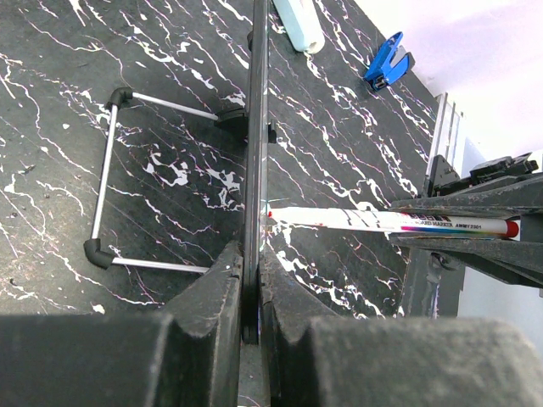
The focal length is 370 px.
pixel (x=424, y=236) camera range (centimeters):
18.3
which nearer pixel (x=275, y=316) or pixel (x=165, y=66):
pixel (x=275, y=316)
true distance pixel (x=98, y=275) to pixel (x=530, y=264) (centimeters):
26.4
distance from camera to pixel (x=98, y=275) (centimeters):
26.7
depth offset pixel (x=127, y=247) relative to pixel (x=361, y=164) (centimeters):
-23.1
